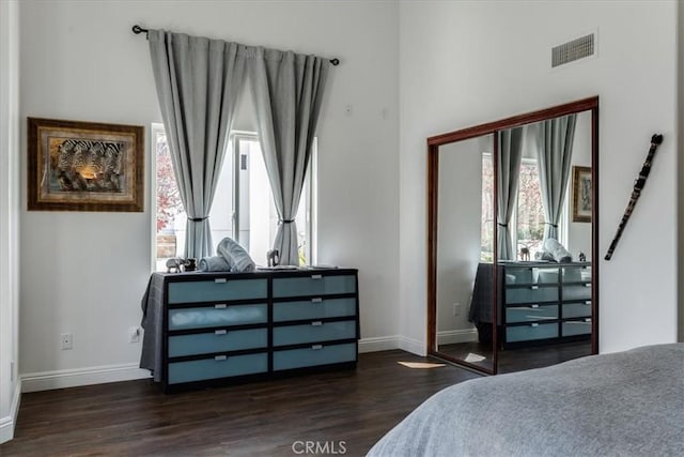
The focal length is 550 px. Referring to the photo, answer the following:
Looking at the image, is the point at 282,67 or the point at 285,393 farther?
the point at 282,67

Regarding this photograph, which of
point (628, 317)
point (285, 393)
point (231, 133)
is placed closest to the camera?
point (628, 317)

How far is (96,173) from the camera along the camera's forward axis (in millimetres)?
4070

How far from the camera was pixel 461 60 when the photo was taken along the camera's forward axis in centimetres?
456

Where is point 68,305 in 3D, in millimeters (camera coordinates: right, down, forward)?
(-1973, 556, 3990)

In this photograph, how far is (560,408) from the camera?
1.26 meters

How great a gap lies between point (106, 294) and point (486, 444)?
11.6ft

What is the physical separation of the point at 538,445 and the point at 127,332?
12.0ft

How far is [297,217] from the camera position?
495 centimetres

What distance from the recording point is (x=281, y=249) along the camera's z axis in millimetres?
4680

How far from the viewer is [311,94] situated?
4836 mm

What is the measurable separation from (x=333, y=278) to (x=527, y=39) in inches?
90.2

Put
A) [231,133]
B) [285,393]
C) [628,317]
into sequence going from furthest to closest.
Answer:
1. [231,133]
2. [285,393]
3. [628,317]

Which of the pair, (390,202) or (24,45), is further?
(390,202)

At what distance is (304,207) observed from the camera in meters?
4.98

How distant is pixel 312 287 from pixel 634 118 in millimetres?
2494

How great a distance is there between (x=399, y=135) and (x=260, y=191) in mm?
1480

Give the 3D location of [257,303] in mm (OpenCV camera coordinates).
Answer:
(-632, 557, 4109)

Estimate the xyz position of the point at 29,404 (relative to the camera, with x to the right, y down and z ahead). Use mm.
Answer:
(-2020, 1132, 3568)

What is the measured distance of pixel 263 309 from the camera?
4129 mm

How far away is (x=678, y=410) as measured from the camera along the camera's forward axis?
4.09ft

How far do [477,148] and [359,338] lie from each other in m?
1.85

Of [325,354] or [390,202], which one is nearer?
[325,354]
